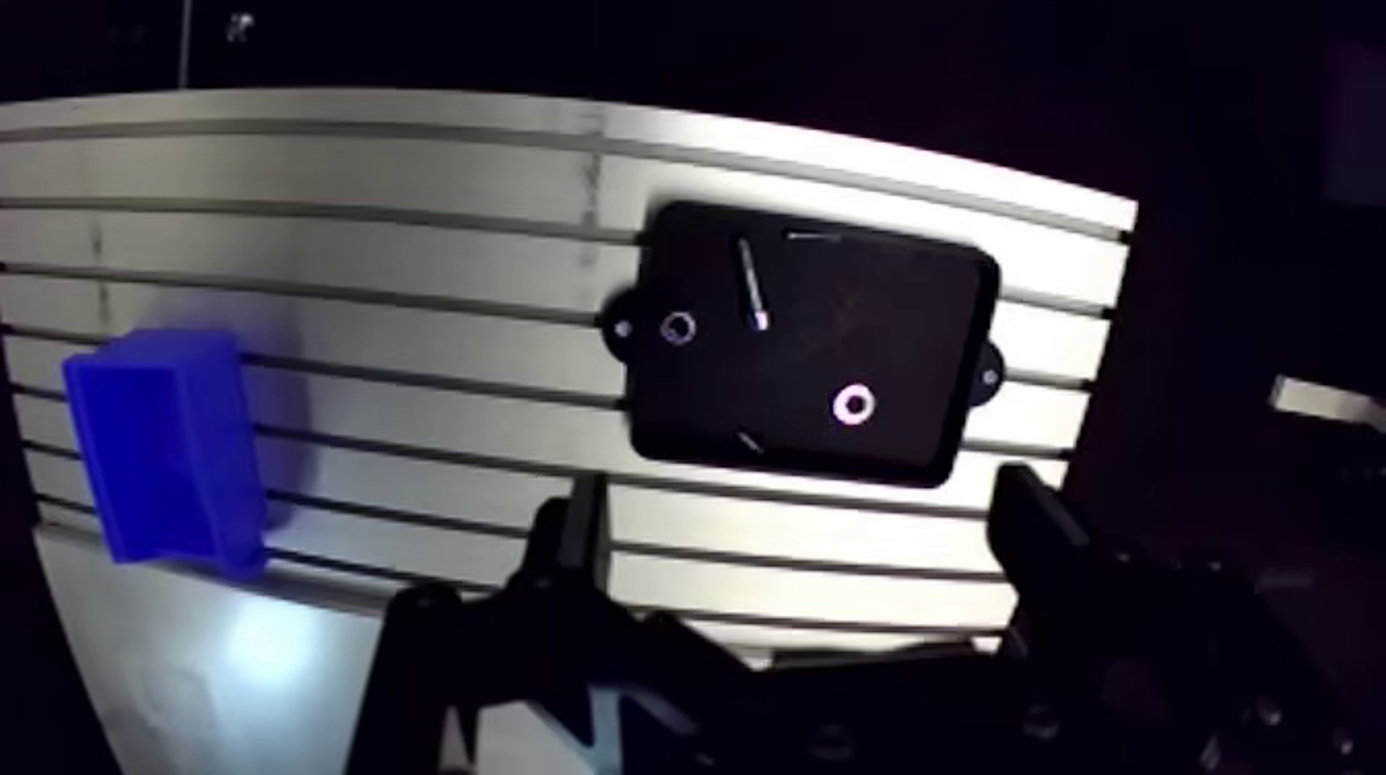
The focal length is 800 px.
- With the gripper opened to 200 millimeters, will the black tray fit between the fingers? Answer yes or no.
- Yes.
- Say how far the black tray at [910, 310] is from the blue bin at [163, 444]. Tell me briefly.
- Close to 506 millimeters.
- depth of the blue bin
Tell me briefly.
- Estimated at 481 millimeters.
